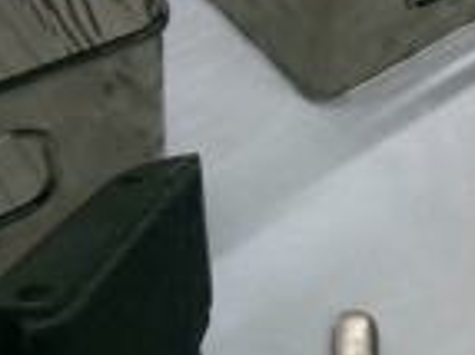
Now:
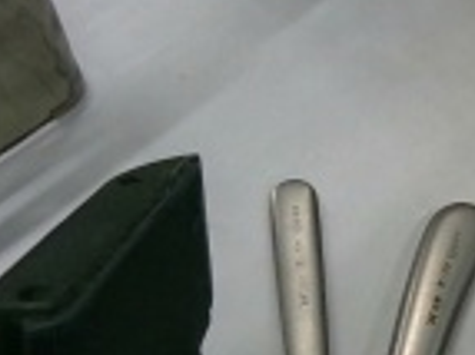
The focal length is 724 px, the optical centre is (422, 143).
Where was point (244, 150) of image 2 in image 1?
[310, 274]
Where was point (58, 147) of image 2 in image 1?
hidden
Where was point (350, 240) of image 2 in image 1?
out of view
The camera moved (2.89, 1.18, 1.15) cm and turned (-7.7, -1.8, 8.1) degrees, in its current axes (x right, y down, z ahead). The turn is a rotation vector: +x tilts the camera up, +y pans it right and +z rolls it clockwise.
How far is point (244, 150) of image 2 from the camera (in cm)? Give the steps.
In image 1: (310, 274)
Lens distortion: small
With the camera's turn undone = (310, 274) rotated by (7.7, 1.8, -8.1) degrees = (347, 188)
Shift in x = 347 - 244 = 103 px
Pixels from centre = 347 - 422 = -75 px
Depth = (focal length * move right - pixels from centre * move ahead) / shift = (724 * 2.89 - (-75) * 1.15) / 103 = (2092.36 - (-86.25)) / 103 = 2178.61 / 103 = 21.2 cm
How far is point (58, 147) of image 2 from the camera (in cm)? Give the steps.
In image 1: hidden, so can't triangulate
Estimated depth ≈ 20.4 cm
